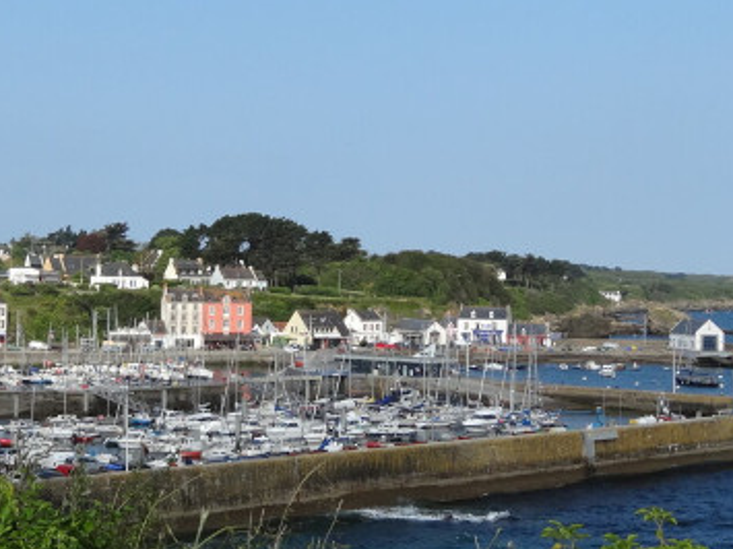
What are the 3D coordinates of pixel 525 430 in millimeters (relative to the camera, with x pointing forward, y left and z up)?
(45644, -5873, -5836)

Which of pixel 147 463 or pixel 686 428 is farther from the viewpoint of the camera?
pixel 686 428

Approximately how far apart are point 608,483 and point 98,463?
1534cm

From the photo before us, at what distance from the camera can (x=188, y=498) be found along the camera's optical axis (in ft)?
93.6

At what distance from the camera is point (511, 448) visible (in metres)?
36.9

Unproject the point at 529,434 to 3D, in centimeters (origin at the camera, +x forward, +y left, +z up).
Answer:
(3998, -528, -525)

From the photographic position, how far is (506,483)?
3579cm

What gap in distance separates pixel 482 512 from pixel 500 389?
29.1 m

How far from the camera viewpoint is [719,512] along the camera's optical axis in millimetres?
32394

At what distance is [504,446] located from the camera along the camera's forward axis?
121 feet

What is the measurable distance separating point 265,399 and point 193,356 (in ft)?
66.4

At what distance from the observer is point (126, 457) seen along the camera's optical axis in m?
34.1

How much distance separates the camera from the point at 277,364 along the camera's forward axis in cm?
6953

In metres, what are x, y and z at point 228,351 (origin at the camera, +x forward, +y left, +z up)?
(76.84, 9.00, -5.03)

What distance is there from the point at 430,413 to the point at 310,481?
58.1ft

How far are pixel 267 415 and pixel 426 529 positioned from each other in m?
17.4

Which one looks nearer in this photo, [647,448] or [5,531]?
[5,531]

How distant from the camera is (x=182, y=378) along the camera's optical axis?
2430 inches

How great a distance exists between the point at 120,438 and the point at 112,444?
692 millimetres

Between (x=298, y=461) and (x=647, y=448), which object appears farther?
(x=647, y=448)

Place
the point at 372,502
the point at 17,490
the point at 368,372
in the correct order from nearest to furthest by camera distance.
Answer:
the point at 17,490, the point at 372,502, the point at 368,372

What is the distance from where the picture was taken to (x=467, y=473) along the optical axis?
3541 cm

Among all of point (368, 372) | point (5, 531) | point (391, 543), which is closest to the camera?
point (5, 531)
